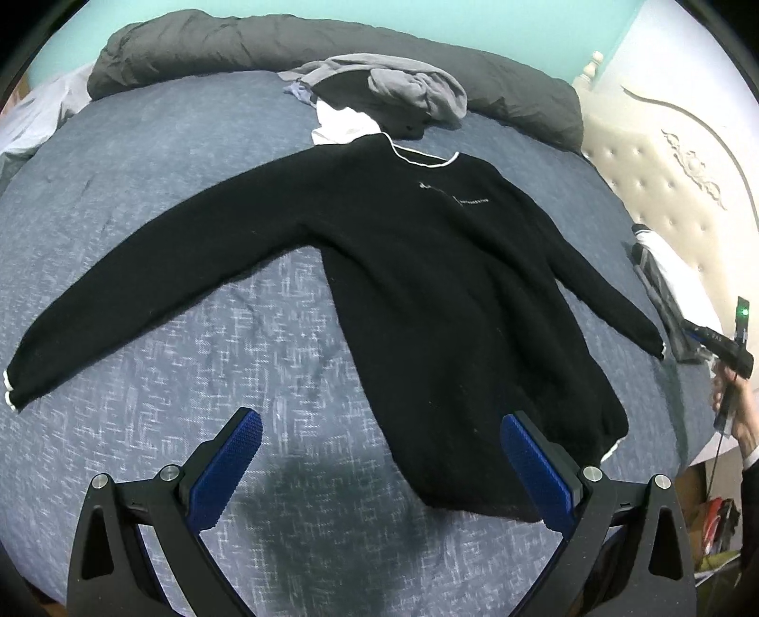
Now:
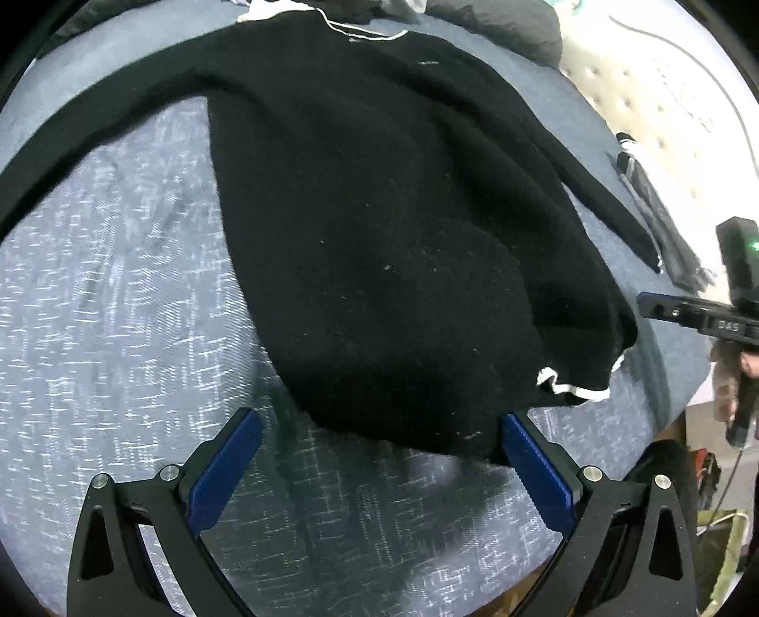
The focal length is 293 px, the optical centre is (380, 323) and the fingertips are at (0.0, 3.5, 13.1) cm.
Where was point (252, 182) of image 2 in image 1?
[376, 351]
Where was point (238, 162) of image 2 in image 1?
[360, 327]
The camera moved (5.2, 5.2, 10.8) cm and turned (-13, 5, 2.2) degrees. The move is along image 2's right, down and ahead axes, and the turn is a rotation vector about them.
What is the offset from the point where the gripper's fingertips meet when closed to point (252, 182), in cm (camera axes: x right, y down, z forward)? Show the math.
In image 1: (376, 351)
Lens distortion: too large to triangulate
Estimated depth: about 14.8 cm
Right of the camera: about -7.7 cm
Down from the camera: about -8.4 cm
Offset = (right, down, depth) - fingertips = (-7.7, -8.4, 14.8) - (0.0, 3.5, 13.1) = (-7.7, -11.9, 1.7) cm
Would closing now pinch that exact spot? no
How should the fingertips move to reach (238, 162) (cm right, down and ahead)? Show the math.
In image 1: (360, 327)
Lens distortion: too large to triangulate
Estimated depth: about 14.9 cm
Right of the camera: about -9.0 cm
Down from the camera: about -10.2 cm
Offset = (right, down, depth) - fingertips = (-9.0, -10.2, 14.9) - (0.0, 3.5, 13.1) = (-9.0, -13.7, 1.8) cm
Would closing now pinch that exact spot? no
